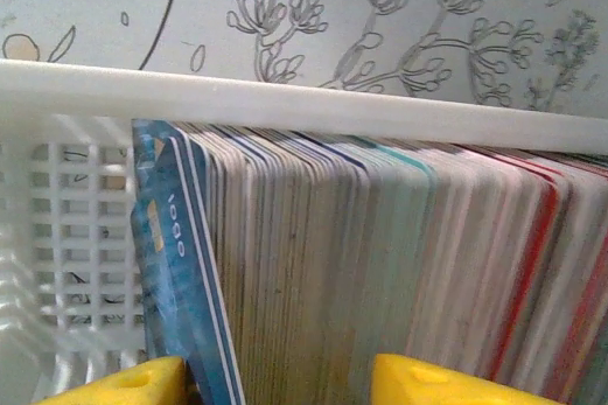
Q1. What lateral offset separates the white tray at x=250, y=99 from the gripper's fingertips?
A1. Left: 6 millimeters.

Q2. how much left or right till im lined up with the credit cards at x=390, y=263
A2. Right: 20 millimeters.

Q3. What is the projected distance from the fingertips to the white tray at x=250, y=99 along the approach direction?
A3. 18 millimeters.

